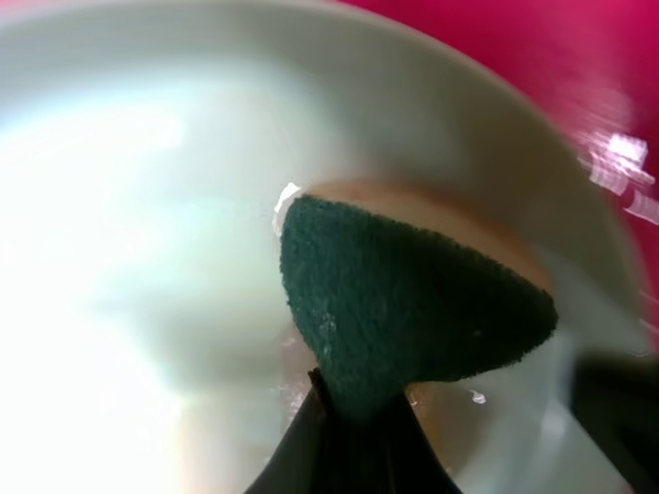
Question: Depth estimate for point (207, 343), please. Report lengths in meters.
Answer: about 0.097 m

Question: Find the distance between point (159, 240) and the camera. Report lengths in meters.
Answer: about 0.088 m

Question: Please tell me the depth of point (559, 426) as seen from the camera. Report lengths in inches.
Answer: about 4.7 in

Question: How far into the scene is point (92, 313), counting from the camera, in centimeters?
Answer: about 9.0 cm

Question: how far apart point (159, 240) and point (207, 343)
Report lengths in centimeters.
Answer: about 2.5 cm

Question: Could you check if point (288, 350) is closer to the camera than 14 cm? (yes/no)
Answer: yes

